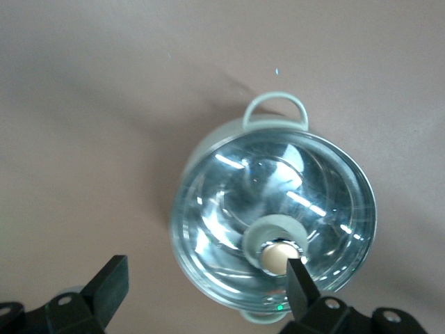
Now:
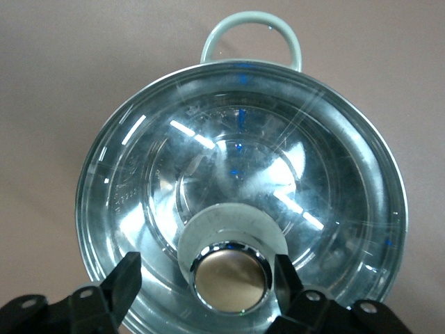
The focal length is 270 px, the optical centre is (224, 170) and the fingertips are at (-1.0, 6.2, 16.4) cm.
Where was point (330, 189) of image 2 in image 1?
[326, 186]
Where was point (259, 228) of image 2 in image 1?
[291, 228]
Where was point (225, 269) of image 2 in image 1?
[278, 253]
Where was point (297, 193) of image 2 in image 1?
[303, 193]
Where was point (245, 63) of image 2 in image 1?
[274, 128]
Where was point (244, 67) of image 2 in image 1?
[273, 130]
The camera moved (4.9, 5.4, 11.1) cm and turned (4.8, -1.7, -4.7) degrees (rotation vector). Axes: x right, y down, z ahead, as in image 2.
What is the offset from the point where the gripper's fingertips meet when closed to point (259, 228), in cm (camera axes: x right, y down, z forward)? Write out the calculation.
Same point in image 1: (291, 228)
Lens distortion: small
With the camera's turn undone = (291, 228) rotated by (-4.8, 1.7, 4.7) degrees = (295, 259)
Parallax in x = 295 - 259 = 36 px
Pixels from centre = 295 - 224 = 71 px
Depth = (focal length * move right - pixels from centre * move ahead) / parallax = (270 * 4.9 - 71 * 11.1) / 36 = (1323 - 788.1) / 36 = 534.9 / 36 = 14.9 cm
Right of the camera = (x - centre x) * depth / focal length = (259 - 224) * 14.9 / 270 = 1.9 cm
Down from the camera = (y - centre y) * depth / focal length = (228 - 170) * 14.9 / 270 = 3.2 cm
Offset = (right, down, depth) - fingertips = (1.9, 3.2, 14.9) - (-1.0, 6.2, 16.4) = (2.9, -3.0, -1.5) cm
Would closing now pinch that exact spot? no
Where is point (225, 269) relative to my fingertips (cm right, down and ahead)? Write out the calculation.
Same point in image 1: (278, 253)
Lens distortion: small
With the camera's turn undone = (278, 253) rotated by (-4.8, 1.7, 4.7) degrees = (280, 284)
Parallax in x = 280 - 225 = 55 px
Pixels from centre = 280 - 224 = 56 px
Depth = (focal length * move right - pixels from centre * move ahead) / parallax = (270 * 4.9 - 56 * 11.1) / 55 = (1323 - 621.6) / 55 = 701.4 / 55 = 12.8 cm
Right of the camera = (x - centre x) * depth / focal length = (225 - 224) * 12.8 / 270 = 0.0 cm
Down from the camera = (y - centre y) * depth / focal length = (269 - 170) * 12.8 / 270 = 4.7 cm
Offset = (right, down, depth) - fingertips = (0.0, 4.7, 12.8) - (-1.0, 6.2, 16.4) = (1.0, -1.5, -3.6) cm
Would closing now pinch that exact spot? no
